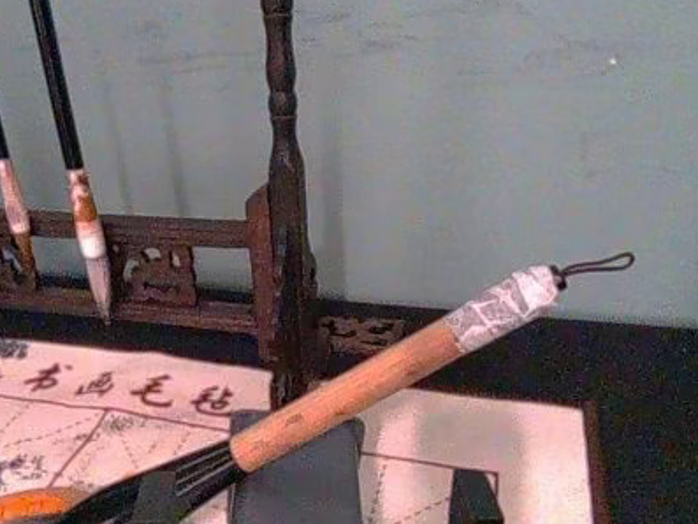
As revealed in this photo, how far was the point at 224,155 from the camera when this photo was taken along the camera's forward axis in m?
0.448

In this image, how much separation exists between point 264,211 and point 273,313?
0.164ft

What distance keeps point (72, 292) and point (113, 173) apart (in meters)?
0.139

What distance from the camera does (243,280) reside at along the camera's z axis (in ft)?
1.570

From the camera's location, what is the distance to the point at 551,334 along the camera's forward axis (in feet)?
1.406

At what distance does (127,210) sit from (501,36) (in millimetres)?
275

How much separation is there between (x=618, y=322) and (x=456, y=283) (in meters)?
0.099

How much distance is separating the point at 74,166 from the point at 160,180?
0.156 metres

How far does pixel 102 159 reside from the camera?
0.469 m

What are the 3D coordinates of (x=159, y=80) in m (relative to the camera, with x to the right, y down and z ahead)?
(-0.121, -0.116, 0.433)

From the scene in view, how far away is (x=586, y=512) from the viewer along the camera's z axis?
0.981ft

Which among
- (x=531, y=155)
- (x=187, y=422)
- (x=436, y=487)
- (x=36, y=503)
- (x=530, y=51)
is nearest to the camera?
(x=36, y=503)

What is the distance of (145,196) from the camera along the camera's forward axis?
47.6 centimetres

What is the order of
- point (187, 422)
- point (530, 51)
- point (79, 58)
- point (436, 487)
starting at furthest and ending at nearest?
1. point (79, 58)
2. point (530, 51)
3. point (187, 422)
4. point (436, 487)

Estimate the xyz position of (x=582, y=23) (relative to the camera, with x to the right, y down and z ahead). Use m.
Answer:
(0.120, -0.123, 0.370)

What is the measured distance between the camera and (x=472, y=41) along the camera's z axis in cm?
38.4

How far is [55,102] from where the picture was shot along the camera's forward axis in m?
0.299

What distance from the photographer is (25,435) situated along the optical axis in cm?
35.2

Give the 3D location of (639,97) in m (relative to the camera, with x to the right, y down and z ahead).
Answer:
(0.152, -0.087, 0.382)

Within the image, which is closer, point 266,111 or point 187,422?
point 187,422

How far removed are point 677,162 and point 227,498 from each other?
29.5 cm

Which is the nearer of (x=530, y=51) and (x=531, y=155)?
(x=530, y=51)
